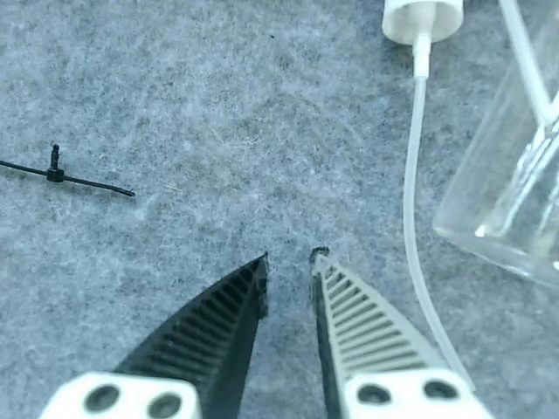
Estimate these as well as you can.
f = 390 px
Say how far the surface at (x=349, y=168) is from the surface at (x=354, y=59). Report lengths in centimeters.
~3.7 cm
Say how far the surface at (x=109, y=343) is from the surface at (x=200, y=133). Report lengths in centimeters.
~8.6 cm
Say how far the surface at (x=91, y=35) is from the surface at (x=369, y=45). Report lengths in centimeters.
~10.8 cm
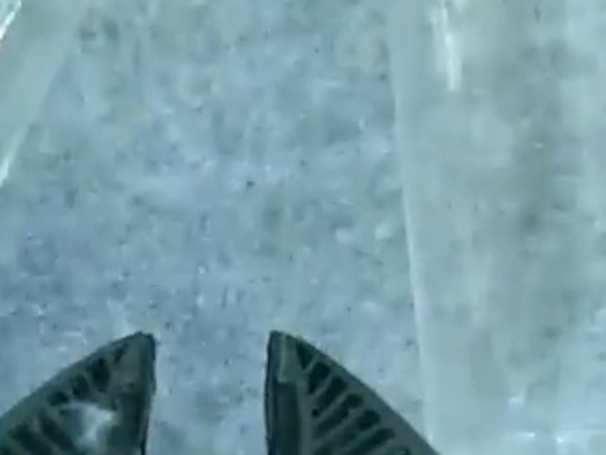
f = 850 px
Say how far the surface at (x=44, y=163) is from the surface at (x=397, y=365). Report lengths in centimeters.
~6.5 cm
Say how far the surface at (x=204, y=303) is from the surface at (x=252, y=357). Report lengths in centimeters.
~1.1 cm
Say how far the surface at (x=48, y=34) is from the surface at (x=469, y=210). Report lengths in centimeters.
~7.4 cm
